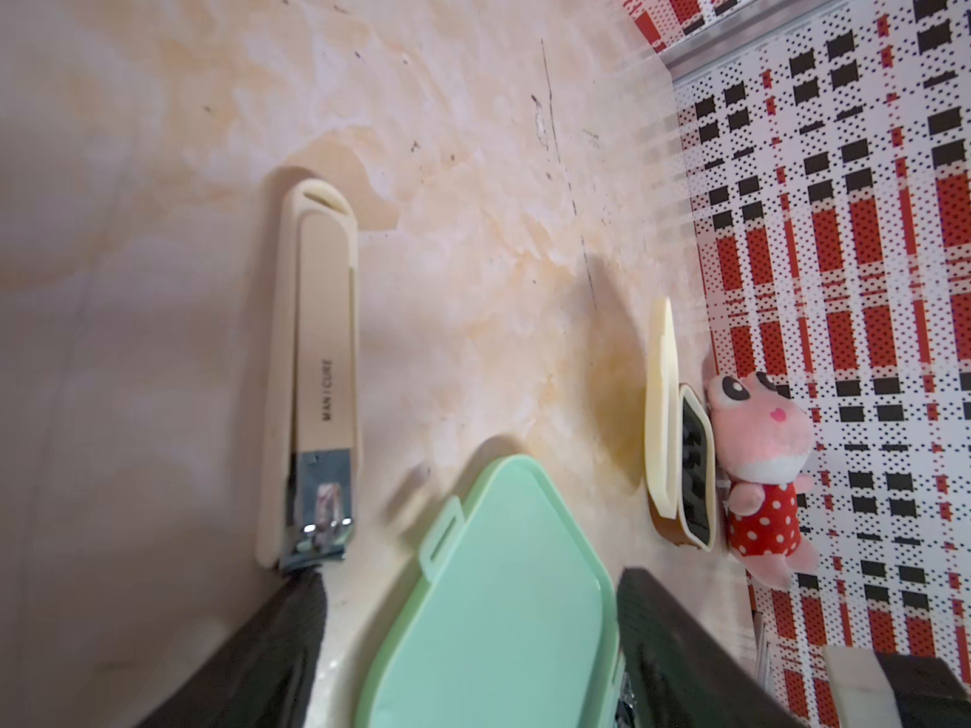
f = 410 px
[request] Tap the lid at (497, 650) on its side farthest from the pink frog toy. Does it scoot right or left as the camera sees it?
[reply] Right.
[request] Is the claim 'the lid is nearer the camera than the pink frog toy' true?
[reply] Yes.
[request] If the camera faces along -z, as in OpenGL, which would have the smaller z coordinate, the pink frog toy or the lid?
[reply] The pink frog toy.
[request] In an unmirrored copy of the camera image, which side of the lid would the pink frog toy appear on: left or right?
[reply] Right.
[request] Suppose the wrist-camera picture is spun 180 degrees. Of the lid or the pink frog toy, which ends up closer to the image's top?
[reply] The lid.
